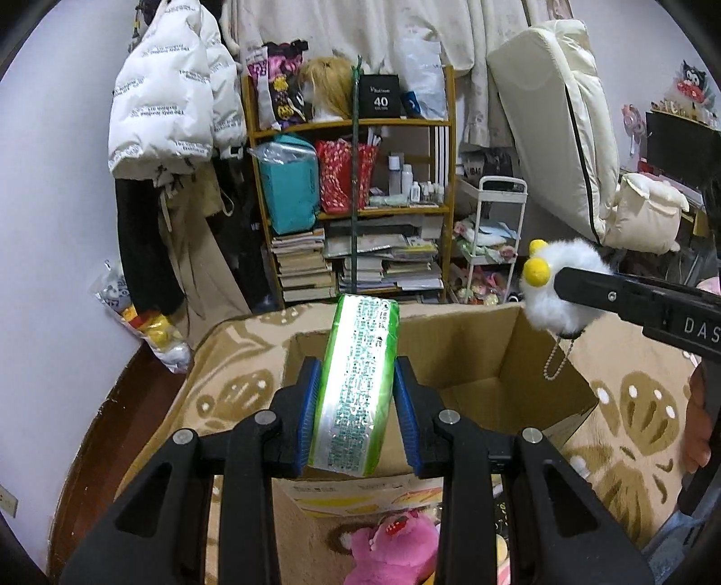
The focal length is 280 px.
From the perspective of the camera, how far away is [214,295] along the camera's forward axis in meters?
0.93

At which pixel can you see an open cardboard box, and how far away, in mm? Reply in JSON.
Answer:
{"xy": [509, 360], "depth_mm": 285}

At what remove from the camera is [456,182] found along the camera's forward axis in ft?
3.09

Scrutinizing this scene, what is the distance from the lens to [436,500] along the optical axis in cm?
18.5

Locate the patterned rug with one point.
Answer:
[631, 419]

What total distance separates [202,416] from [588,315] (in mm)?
412

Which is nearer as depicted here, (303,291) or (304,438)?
(304,438)

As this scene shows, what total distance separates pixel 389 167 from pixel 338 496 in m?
1.00

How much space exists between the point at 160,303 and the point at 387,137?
1.08 m

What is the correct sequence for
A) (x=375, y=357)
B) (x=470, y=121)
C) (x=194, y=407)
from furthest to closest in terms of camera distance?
(x=470, y=121) → (x=194, y=407) → (x=375, y=357)

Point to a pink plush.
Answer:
[392,549]

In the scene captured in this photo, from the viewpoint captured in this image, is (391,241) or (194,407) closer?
(194,407)

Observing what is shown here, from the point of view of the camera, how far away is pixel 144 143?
38.5 centimetres

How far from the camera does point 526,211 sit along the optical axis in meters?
1.20

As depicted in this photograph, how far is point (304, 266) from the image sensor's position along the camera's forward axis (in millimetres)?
1007

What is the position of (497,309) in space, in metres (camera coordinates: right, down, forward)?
(0.144, 0.017, 0.258)

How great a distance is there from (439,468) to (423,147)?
1218 millimetres

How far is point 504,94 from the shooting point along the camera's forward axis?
776 mm

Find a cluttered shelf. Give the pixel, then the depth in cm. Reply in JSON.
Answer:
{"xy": [361, 189], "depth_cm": 89.7}

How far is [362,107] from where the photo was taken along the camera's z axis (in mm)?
754

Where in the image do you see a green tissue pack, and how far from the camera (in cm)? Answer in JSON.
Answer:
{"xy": [356, 387], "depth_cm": 9.9}

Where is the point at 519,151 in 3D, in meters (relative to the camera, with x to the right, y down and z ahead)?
(0.660, -0.575, 0.881)
